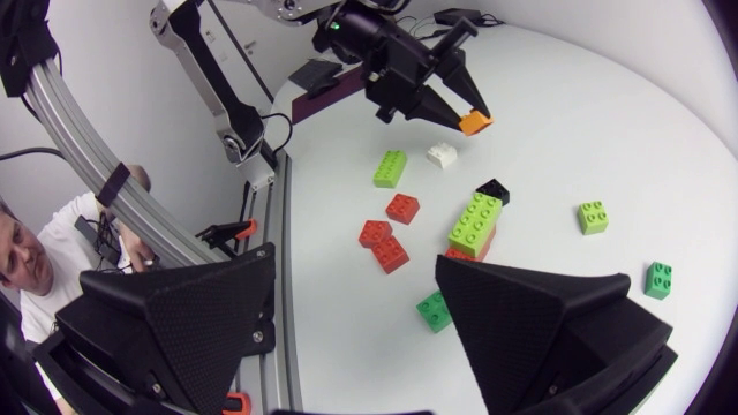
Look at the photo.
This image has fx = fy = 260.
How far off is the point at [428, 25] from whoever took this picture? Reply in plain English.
I'd say 1.035 m.

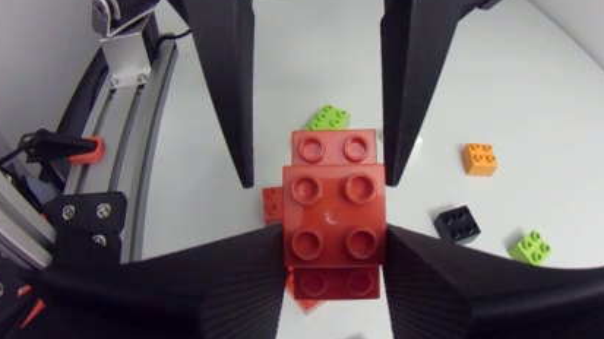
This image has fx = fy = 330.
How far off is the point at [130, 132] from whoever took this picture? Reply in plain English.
I'd say 0.308 m.

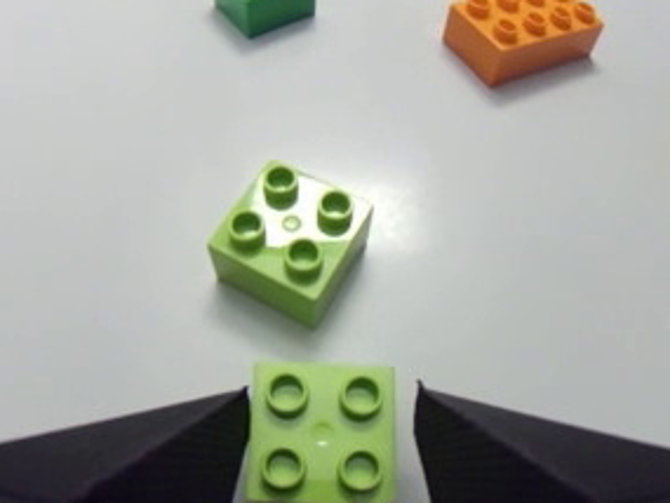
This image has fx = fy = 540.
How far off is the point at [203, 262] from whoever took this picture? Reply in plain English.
I'd say 0.148 m.

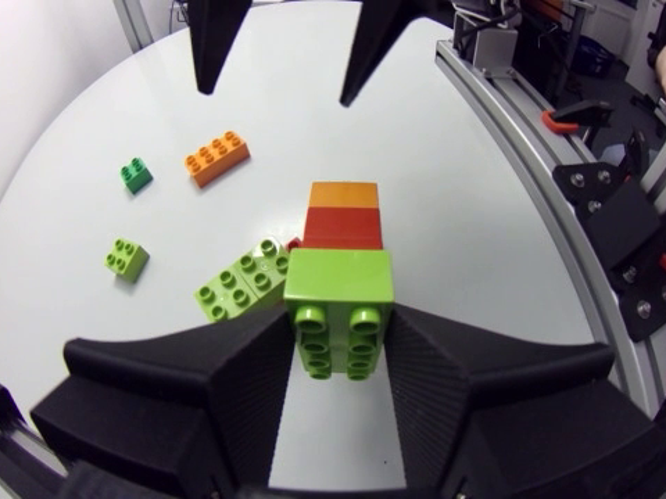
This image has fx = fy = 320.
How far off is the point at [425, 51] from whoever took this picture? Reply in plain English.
I'd say 0.411 m.

